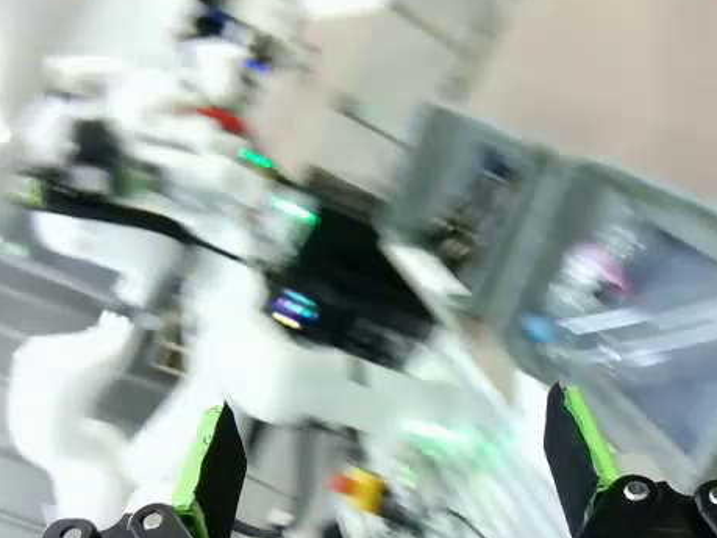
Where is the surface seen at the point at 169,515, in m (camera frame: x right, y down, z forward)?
(-0.040, 0.051, 0.107)

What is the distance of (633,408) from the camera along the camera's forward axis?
1.616 ft

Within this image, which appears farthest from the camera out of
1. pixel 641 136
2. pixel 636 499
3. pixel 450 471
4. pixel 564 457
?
pixel 450 471

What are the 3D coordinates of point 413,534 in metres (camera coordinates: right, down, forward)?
(0.090, 0.444, 0.884)

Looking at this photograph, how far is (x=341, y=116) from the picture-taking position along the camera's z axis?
1.923 meters

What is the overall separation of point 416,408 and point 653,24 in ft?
2.226

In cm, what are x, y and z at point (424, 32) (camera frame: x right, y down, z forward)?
(22.9, -84.1, 189.6)

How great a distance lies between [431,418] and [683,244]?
0.528 meters

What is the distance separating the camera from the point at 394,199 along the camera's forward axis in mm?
901

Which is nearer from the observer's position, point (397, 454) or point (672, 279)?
point (672, 279)

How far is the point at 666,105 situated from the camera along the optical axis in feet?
1.901

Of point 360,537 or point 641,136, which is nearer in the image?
point 641,136

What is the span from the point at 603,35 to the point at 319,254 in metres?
1.361

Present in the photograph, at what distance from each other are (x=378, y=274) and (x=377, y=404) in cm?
119.0

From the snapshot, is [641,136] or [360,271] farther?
[360,271]

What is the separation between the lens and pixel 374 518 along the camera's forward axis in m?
0.999

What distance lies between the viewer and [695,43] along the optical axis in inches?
21.98

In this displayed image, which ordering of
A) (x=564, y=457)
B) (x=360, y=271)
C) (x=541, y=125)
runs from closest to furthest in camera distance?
(x=564, y=457)
(x=541, y=125)
(x=360, y=271)

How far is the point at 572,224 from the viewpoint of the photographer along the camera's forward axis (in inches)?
22.46

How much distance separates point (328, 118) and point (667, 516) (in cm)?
180.0

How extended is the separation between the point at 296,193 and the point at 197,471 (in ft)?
5.804

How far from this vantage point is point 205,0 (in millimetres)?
4656

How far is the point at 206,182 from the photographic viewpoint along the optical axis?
1.830m
